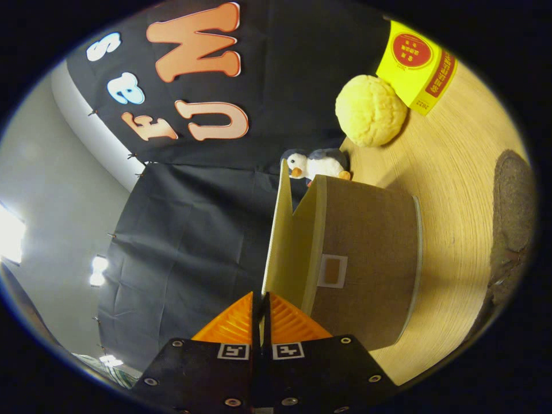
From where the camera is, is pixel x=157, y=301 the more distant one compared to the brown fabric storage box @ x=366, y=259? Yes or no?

Yes

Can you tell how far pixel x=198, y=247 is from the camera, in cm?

About 95.4 centimeters

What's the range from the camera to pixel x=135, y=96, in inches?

About 20.7 inches

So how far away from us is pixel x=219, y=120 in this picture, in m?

About 0.710 meters

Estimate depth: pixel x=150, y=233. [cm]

About 97.9 centimeters

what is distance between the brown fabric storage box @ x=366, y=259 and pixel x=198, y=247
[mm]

About 952 millimeters

